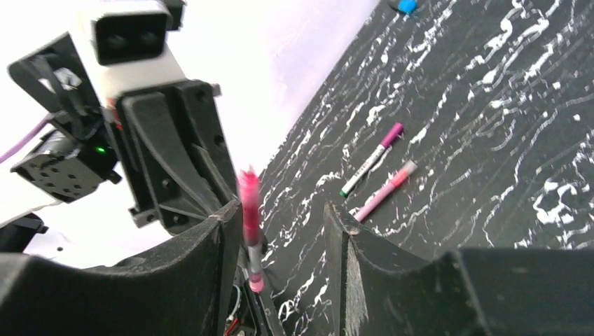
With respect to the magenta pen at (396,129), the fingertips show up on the left side of the frame.
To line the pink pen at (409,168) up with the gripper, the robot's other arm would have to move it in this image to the left.
